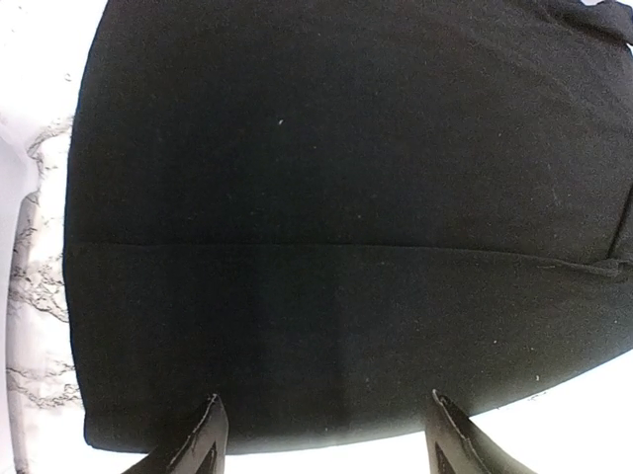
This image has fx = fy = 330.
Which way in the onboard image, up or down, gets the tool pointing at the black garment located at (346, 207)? Move the hand up.
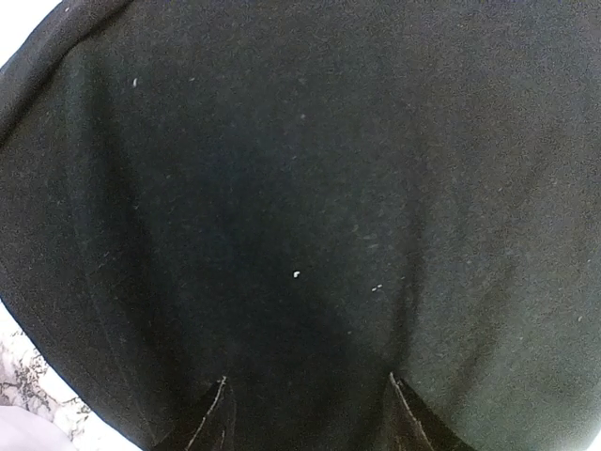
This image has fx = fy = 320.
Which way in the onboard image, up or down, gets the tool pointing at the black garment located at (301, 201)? Move the hand up.
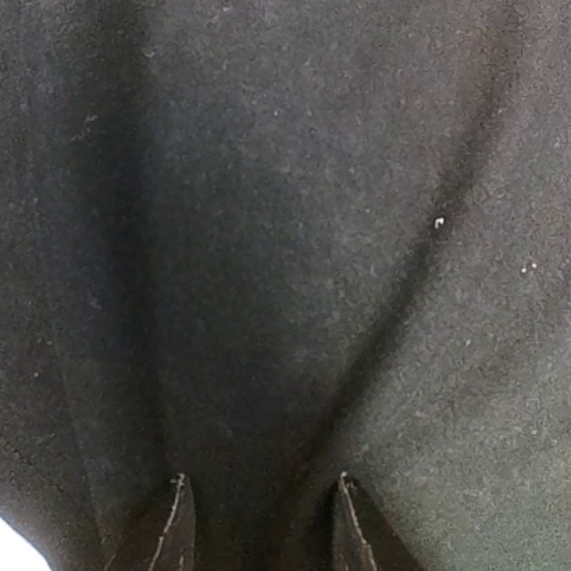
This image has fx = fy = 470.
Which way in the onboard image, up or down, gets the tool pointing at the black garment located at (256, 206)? Move the hand up.
